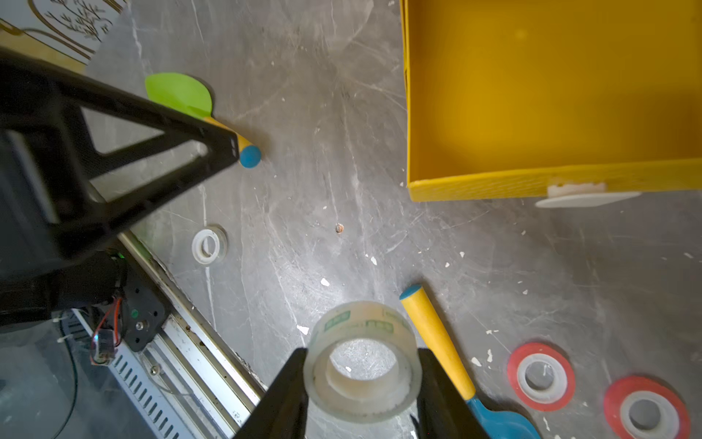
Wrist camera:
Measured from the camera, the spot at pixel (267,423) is 6.1cm away.
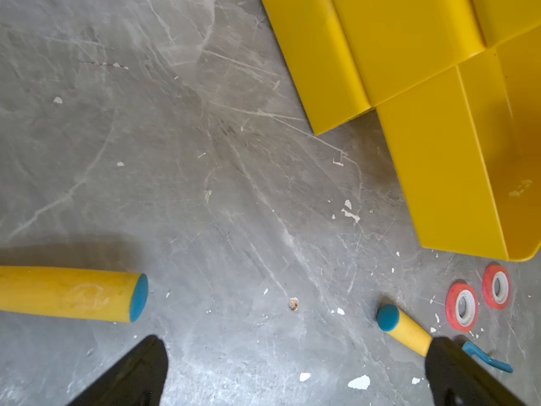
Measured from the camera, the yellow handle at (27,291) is 15.6cm away.
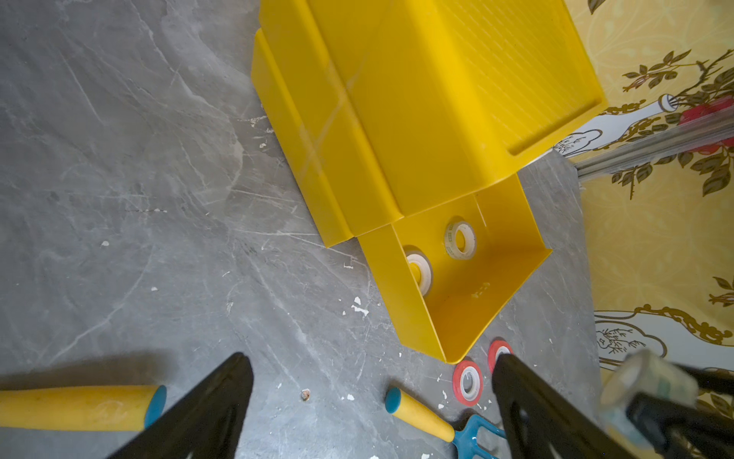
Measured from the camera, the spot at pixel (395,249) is 19.0cm away.
